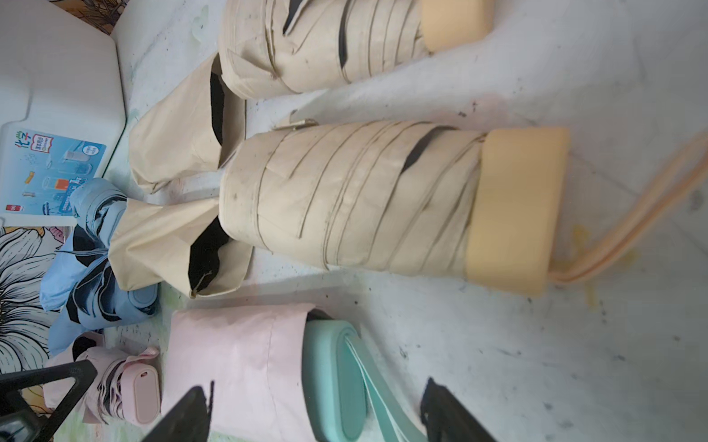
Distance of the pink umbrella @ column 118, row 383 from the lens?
About 27.2 cm

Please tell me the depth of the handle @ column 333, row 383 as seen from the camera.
About 14.2 cm

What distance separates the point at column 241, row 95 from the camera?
About 20.6 cm

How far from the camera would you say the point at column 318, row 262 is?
About 14.8 cm

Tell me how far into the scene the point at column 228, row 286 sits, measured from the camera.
About 23.3 cm

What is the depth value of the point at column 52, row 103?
About 32.7 cm

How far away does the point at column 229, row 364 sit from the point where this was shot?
About 17.4 cm

